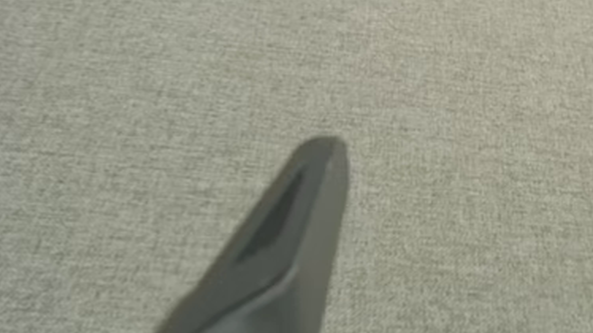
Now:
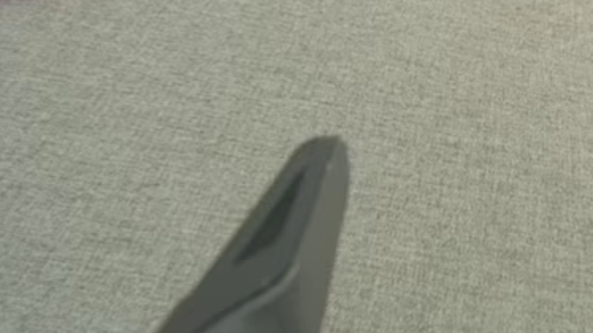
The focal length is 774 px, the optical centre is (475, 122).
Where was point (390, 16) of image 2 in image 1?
[145, 37]
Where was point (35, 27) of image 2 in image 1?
out of view
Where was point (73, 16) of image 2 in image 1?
out of view
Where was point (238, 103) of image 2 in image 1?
out of view
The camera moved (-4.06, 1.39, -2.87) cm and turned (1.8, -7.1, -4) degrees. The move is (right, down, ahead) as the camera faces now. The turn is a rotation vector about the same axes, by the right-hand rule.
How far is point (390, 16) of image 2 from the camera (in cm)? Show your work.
Same point in image 1: (145, 37)
Lens distortion: small
Corrected for the turn = (145, 37) rotated by (-1.8, 7.1, 4) degrees = (259, 46)
Disparity in x = 259 - 390 = -131 px
Pixels from centre = 259 - 475 = -216 px
Depth = (focal length · move right - pixels from centre · move ahead) / disparity = (774 · (-4.06) - (-216) · (-2.87)) / (-131) = (-3142.44 - 619.92) / (-131) = -3762.36 / (-131) = 28.7 cm
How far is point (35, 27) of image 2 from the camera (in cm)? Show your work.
Same point in image 1: out of view, so can't triangulate
Depth by eye ≈ 25.4 cm
